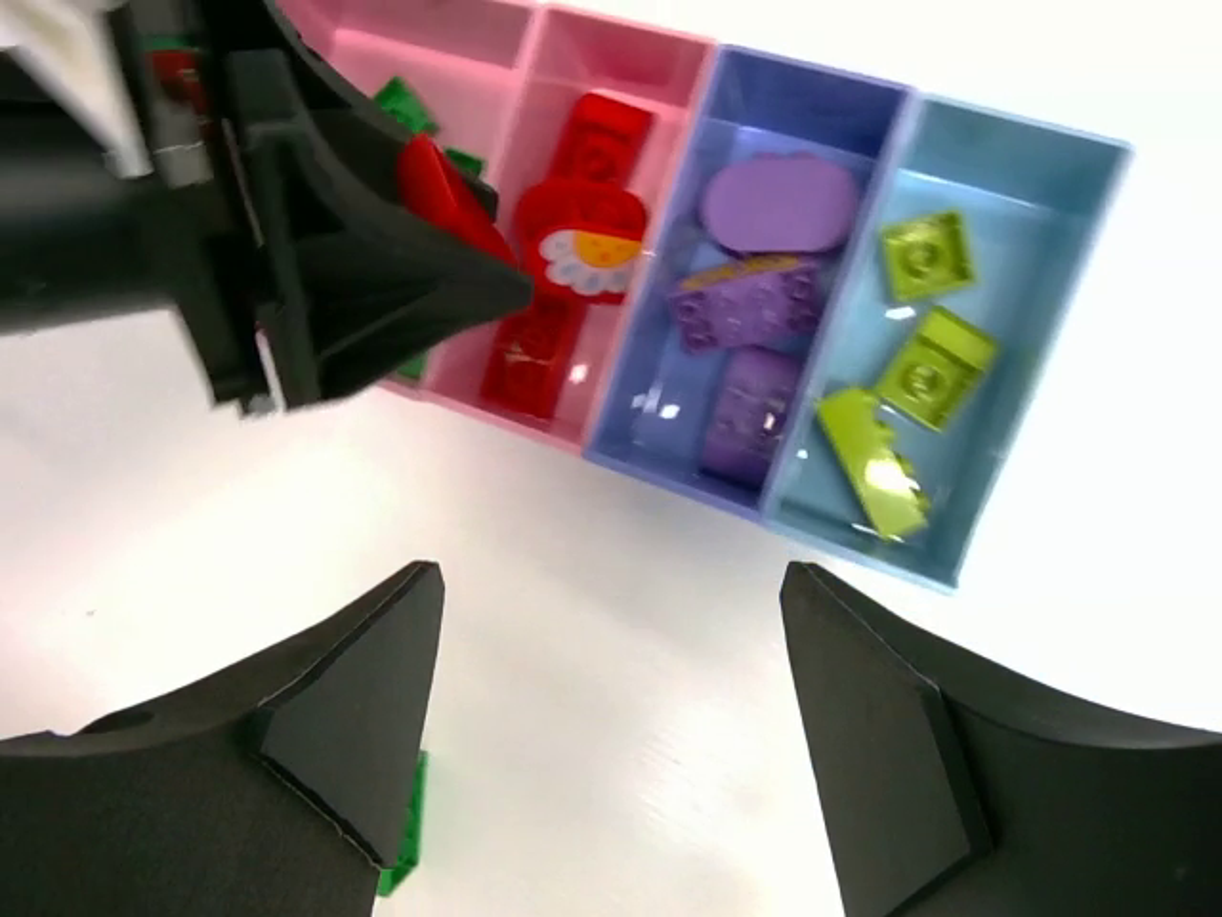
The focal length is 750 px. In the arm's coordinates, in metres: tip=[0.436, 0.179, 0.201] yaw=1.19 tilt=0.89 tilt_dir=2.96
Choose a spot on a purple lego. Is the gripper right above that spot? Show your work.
Purple lego: pixel (766, 297)
Where the gripper would land: (723, 519)
Offset right in the picture ~ 0.022 m
Offset up in the picture ~ 0.096 m
Picture right, in the arm's axes = (cos(yaw), sin(yaw)) = (cos(1.19), sin(1.19)) = (0.372, 0.928)
Picture up, in the arm's axes = (-sin(yaw), cos(yaw)) = (-0.928, 0.372)
Move = offset right * picture right + offset up * picture up = 0.022 * (0.372, 0.928) + 0.096 * (-0.928, 0.372) = (-0.081, 0.056) m
Target = tip + move = (0.436, 0.179) + (-0.081, 0.056) = (0.355, 0.235) m
Distance to move = sqrt((-0.081)**2 + 0.056**2) = 0.098 m
Lined up (within 0.02 m)? 0.098 >= 0.02, so no
